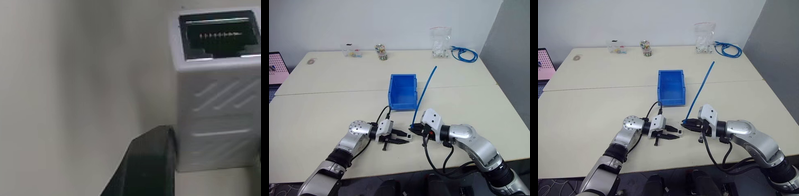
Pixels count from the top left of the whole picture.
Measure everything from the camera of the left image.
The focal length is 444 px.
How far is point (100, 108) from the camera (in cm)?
11.7
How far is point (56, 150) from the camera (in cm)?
10.7
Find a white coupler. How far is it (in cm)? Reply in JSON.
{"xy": [223, 92], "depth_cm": 8.7}
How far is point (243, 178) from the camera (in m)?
0.103
